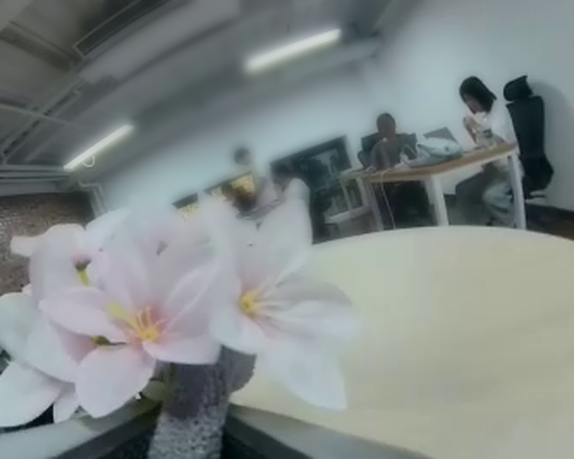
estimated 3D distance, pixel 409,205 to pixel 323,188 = 7.2 feet
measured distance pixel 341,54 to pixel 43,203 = 17.2 feet
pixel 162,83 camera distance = 11.2 feet
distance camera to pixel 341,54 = 12.7 feet
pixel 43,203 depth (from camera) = 9.7 feet
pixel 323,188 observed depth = 16.5 feet
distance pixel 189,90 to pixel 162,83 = 1.8 feet
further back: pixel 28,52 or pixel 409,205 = pixel 409,205
